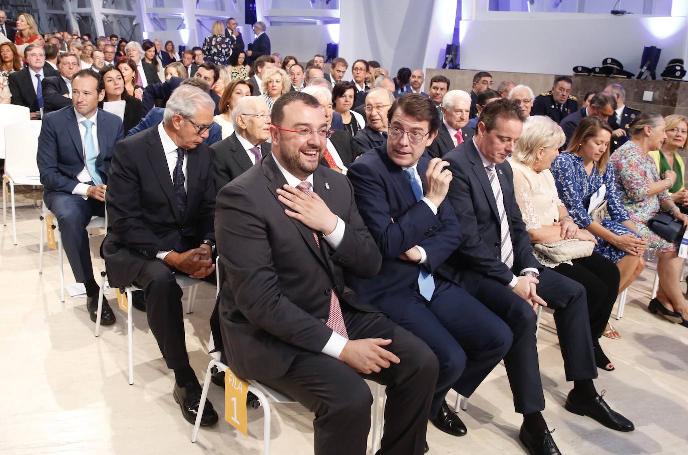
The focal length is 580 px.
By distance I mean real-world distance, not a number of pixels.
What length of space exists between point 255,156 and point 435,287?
1375 mm

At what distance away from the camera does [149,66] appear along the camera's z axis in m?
8.92

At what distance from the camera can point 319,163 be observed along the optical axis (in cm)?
230

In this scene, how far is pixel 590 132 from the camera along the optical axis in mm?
3541

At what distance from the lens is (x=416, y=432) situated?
214 cm

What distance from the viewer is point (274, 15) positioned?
1625 cm

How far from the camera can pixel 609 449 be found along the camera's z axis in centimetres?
263

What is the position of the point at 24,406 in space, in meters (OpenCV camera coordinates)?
(-1.48, 0.83, 2.68)

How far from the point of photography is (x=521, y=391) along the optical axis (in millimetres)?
2568

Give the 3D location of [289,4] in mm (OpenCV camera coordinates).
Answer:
(-1541, -6261, 16219)

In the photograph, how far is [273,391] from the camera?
2.06 m

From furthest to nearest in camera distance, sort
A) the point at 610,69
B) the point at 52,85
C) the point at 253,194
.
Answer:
the point at 610,69
the point at 52,85
the point at 253,194

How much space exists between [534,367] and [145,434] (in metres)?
1.75

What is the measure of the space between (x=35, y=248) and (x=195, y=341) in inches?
84.7

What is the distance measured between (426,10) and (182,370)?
1075cm

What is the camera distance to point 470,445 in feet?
8.53

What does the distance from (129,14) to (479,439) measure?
2292cm

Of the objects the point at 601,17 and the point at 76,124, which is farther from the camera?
the point at 601,17

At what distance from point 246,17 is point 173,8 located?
4.72 metres

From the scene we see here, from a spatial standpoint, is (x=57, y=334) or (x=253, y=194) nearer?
(x=253, y=194)

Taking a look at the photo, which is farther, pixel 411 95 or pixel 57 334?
pixel 57 334

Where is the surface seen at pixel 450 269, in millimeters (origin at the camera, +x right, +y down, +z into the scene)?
(519, 202, 2801)

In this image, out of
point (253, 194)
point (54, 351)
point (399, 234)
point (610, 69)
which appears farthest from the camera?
point (610, 69)
